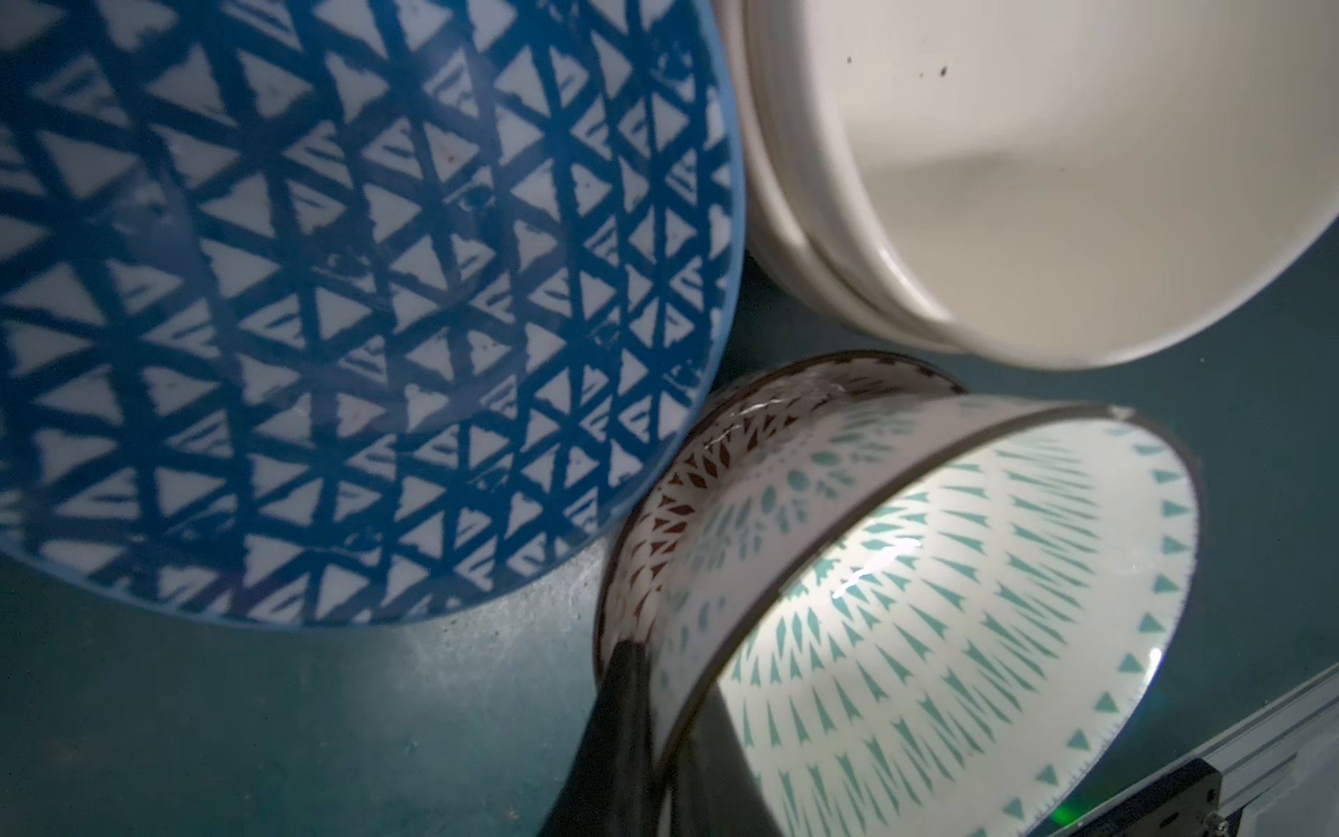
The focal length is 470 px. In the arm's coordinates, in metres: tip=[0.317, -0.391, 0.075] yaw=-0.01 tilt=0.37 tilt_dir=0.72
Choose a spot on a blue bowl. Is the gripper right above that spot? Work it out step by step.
Blue bowl: at (374, 231)
Going straight down, the gripper lands at: (610, 528)
Offset right in the picture ≈ -0.052 m
Offset up in the picture ≈ 0.081 m
Picture right, in the arm's axes = (cos(yaw), sin(yaw)) = (cos(-0.01), sin(-0.01)) = (1.000, -0.010)
Picture up, in the arm's axes = (-sin(yaw), cos(yaw)) = (0.010, 1.000)
Move = offset right · picture right + offset up · picture up = -0.052 · (1.000, -0.010) + 0.081 · (0.010, 1.000) = (-0.051, 0.082) m
Goal = tip + move = (0.317, -0.391) + (-0.051, 0.082) = (0.266, -0.309) m
Distance to move = √((-0.051)² + 0.082²) = 0.097 m
Lined up (within 0.02 m)? 0.097 ≥ 0.02, so no
